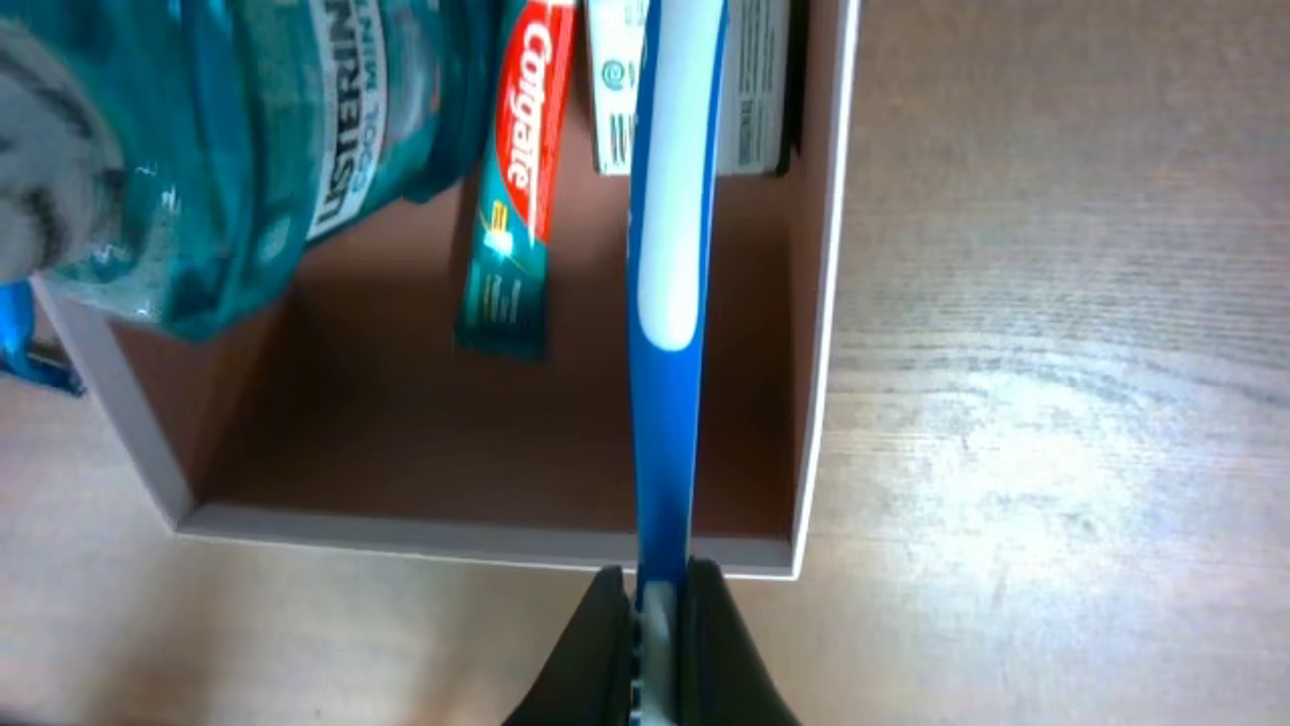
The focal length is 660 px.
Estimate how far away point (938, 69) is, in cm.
19.2
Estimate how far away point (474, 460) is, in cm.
22.7
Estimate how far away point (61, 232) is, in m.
0.078
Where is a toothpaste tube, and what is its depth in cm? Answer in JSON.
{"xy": [504, 305], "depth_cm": 23.0}
